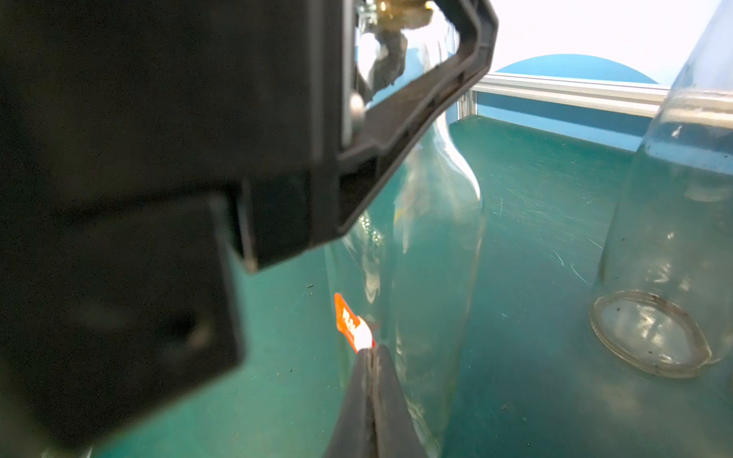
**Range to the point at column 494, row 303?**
approximately 279 millimetres

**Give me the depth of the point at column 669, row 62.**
approximately 356 millimetres

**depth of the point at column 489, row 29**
approximately 75 millimetres

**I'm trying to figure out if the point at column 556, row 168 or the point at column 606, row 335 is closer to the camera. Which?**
the point at column 606, row 335

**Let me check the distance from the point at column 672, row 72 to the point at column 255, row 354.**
approximately 620 millimetres

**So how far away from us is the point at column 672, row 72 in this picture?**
approximately 357 millimetres

